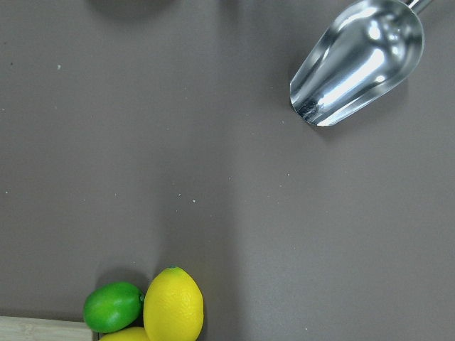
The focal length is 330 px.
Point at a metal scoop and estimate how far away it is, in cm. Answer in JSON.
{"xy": [370, 49], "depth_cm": 35.6}
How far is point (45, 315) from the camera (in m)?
0.424
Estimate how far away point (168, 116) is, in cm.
41.0
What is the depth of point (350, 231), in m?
0.384
